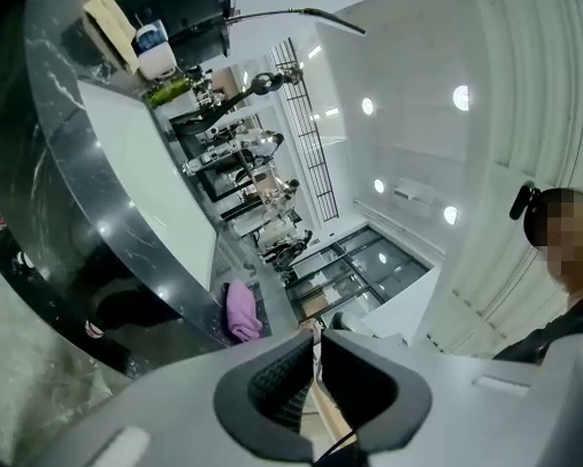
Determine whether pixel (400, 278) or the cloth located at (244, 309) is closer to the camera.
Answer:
the cloth located at (244, 309)
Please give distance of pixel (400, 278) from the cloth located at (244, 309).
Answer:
572.2 cm
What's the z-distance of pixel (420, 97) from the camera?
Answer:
303.6 cm
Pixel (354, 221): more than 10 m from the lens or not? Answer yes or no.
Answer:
no
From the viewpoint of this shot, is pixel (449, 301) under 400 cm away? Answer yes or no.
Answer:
yes
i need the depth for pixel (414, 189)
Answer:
453.3 cm
